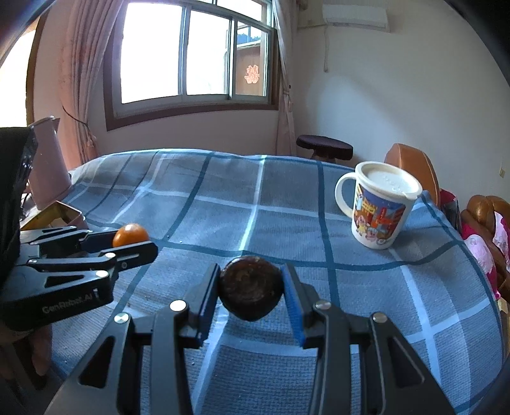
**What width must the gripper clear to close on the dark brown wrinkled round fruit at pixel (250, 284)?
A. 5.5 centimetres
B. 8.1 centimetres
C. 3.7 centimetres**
C

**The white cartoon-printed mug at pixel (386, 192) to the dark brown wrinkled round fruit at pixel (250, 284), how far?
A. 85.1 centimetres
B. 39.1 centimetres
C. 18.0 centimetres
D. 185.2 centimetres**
C

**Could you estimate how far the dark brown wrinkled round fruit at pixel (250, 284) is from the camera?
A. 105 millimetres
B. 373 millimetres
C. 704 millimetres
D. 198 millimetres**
A

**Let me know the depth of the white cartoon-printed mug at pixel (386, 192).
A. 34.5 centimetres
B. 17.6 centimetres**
B

